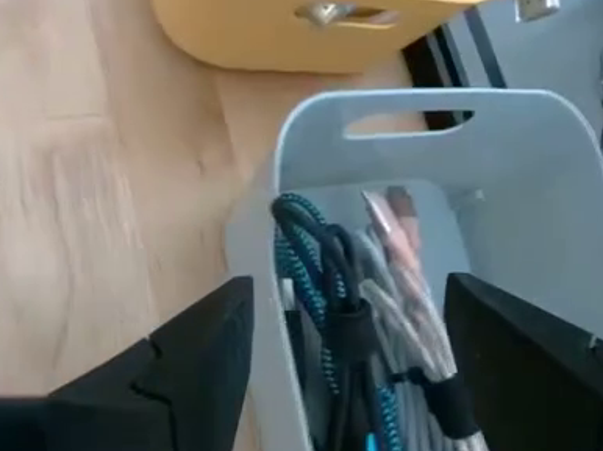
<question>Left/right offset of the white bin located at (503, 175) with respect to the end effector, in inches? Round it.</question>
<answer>Just about 3 inches right.</answer>
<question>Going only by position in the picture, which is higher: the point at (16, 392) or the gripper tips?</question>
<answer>In the picture, the gripper tips appear higher than the point at (16, 392).</answer>
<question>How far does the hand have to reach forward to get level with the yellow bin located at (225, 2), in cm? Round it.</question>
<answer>10 centimeters in the pointing direction.</answer>
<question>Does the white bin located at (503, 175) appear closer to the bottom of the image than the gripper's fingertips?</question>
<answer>No.</answer>
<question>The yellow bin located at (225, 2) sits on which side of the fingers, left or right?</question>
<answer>Left for the yellow bin located at (225, 2).</answer>
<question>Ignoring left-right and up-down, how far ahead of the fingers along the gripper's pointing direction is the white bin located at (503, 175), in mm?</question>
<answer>121 millimeters more.</answer>
